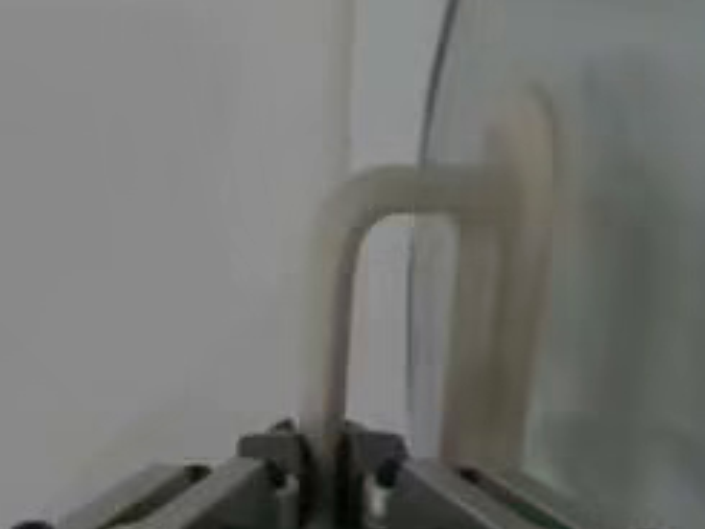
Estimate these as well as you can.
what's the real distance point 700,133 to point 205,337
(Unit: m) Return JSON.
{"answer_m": 0.364}

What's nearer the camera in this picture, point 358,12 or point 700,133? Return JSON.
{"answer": "point 700,133"}

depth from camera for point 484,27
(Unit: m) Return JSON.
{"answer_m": 0.278}

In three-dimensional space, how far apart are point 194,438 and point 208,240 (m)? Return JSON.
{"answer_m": 0.116}

